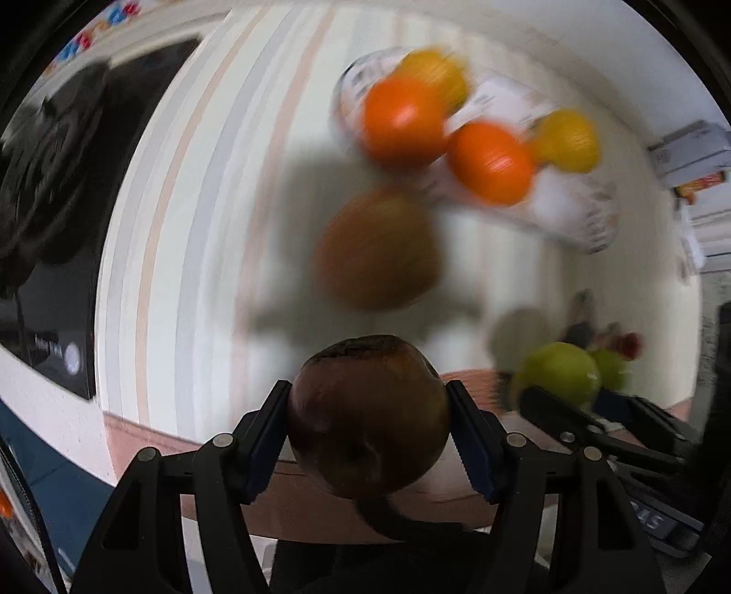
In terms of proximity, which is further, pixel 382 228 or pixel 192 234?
pixel 192 234

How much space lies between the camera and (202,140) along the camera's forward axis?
0.517ft

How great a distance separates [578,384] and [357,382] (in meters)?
0.116

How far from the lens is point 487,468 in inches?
2.21

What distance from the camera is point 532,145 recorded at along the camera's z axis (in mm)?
172

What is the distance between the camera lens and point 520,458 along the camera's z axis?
0.177 feet

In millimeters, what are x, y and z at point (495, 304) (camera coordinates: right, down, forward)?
(91, -4, 183)

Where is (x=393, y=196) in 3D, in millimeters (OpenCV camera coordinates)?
(12, -52, 120)

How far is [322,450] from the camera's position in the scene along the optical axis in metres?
0.067

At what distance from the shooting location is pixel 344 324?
0.555 feet

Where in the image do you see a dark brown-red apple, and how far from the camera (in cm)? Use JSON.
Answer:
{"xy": [365, 429], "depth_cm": 6.6}

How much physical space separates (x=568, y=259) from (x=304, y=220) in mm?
217

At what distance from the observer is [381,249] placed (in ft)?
0.380

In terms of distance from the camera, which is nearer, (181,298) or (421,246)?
(421,246)

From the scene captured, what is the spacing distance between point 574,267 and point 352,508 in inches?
10.52

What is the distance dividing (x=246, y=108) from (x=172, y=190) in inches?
3.35

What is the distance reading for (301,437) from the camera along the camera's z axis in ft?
0.234
